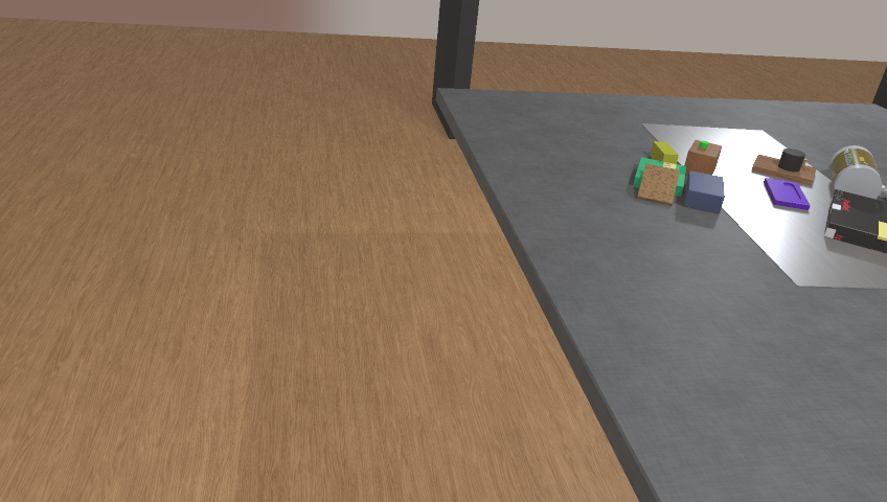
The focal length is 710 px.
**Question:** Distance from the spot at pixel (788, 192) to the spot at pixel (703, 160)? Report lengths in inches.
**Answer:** About 5.4 inches

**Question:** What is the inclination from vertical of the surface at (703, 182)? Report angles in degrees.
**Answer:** About 90°

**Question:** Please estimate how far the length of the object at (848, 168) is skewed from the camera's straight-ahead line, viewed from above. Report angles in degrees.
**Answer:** About 20°

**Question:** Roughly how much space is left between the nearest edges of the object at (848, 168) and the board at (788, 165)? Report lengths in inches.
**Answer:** About 0.9 inches

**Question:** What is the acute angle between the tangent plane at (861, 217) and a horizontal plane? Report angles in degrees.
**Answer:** About 0°

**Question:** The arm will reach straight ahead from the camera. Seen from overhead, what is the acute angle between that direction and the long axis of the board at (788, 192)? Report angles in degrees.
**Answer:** About 10°

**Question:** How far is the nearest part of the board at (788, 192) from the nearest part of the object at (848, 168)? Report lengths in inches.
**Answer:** About 1.8 inches

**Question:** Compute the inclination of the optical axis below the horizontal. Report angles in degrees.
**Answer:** About 29°

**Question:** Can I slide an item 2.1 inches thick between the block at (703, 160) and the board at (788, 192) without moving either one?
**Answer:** Yes

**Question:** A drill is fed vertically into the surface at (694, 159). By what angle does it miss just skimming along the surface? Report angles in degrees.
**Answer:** About 0°

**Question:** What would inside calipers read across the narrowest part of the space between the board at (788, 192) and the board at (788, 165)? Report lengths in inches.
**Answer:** About 1.1 inches

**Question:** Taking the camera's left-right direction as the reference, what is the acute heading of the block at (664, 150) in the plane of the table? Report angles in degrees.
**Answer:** About 87°

